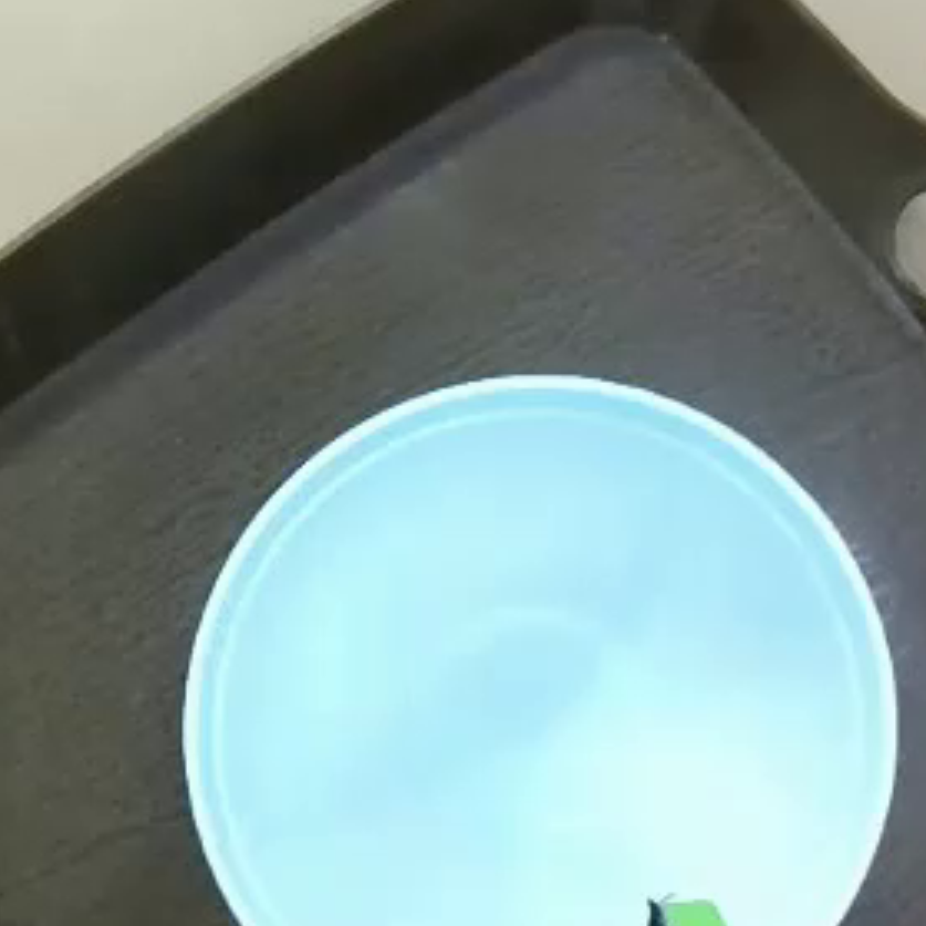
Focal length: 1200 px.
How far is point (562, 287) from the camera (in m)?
0.26
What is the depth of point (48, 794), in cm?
24.6
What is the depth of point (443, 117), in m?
0.27
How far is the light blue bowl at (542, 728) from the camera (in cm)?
19.6
